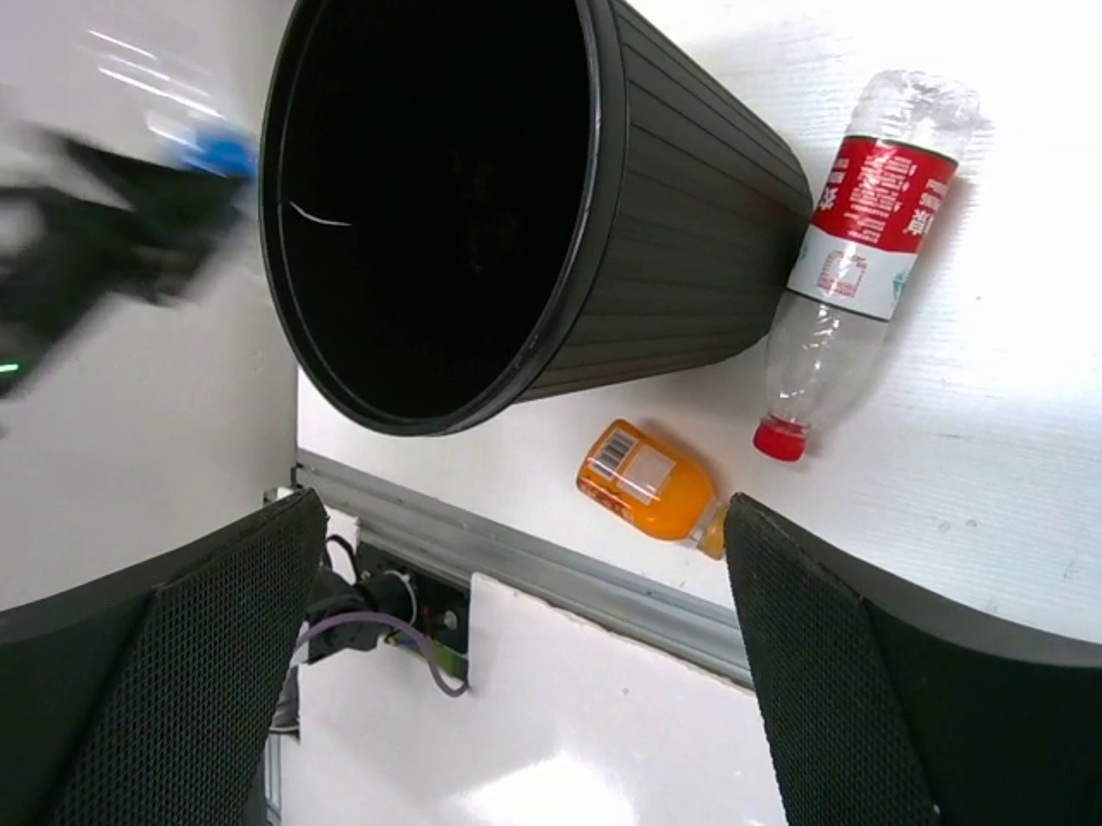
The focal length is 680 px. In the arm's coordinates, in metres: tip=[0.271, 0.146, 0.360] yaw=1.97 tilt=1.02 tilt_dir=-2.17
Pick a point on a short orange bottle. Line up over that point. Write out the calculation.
Short orange bottle: at (632, 474)
Spot straight below the gripper: (918, 415)
Offset right in the image: about -0.165 m
Offset up in the image: about -0.047 m
Image right, in the arm's axes = (cos(yaw), sin(yaw)) = (cos(1.97), sin(1.97)) = (-0.389, 0.921)
Image up, in the arm's axes = (-sin(yaw), cos(yaw)) = (-0.921, -0.389)
Move = offset right * image right + offset up * image up = -0.165 * (-0.389, 0.921) + (-0.047) * (-0.921, -0.389) = (0.107, -0.134) m
New position = tip + move = (0.271, 0.146) + (0.107, -0.134) = (0.378, 0.012) m
Distance to move = sqrt(0.107^2 + (-0.134)^2) = 0.171 m
Lined up before the move (within 0.02 m)? 0.171 >= 0.02, so no
